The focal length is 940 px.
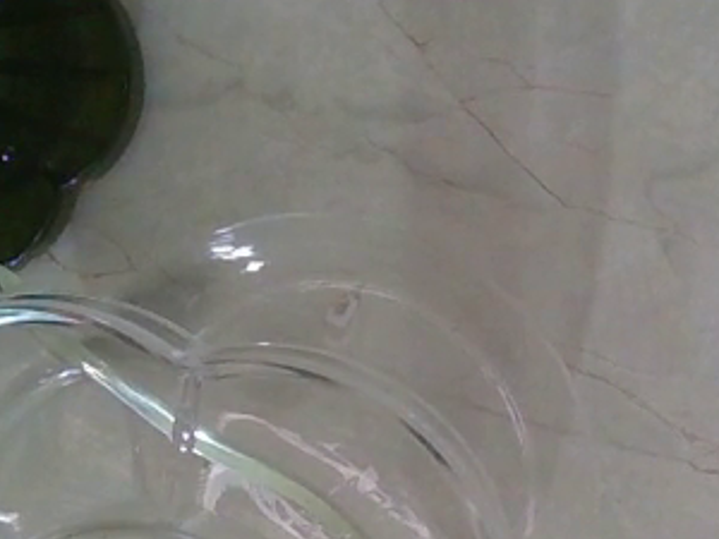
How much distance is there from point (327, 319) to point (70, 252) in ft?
0.197

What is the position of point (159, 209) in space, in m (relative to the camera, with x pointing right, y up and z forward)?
(-0.043, 0.013, 0.217)

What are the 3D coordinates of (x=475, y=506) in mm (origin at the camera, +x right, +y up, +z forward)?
(26, -53, 207)

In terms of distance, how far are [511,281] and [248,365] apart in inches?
2.44

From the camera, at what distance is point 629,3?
194 millimetres

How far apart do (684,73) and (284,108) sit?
0.084 metres

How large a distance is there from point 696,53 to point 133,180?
0.404 ft

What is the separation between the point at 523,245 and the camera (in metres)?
0.201

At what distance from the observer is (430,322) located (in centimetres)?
20.6

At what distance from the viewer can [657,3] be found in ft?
0.631

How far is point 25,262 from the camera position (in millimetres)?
220

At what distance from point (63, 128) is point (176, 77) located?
0.026 meters

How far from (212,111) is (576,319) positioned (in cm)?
9.0

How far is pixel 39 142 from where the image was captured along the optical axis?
0.209m

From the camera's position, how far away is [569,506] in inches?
7.97

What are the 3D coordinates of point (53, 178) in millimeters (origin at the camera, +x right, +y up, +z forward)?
(-64, 18, 211)

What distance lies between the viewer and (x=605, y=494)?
201 millimetres

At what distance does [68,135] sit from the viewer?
20.9cm
